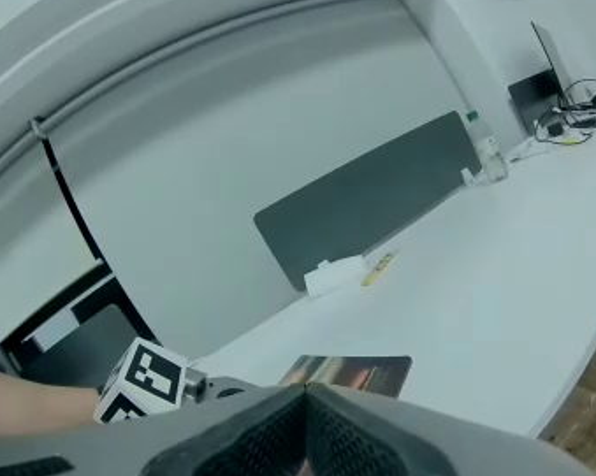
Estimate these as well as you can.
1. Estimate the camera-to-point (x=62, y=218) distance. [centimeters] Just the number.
80.0
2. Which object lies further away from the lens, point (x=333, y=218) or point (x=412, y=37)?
point (x=412, y=37)
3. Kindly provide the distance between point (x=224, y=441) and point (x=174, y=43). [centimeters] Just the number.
123.0
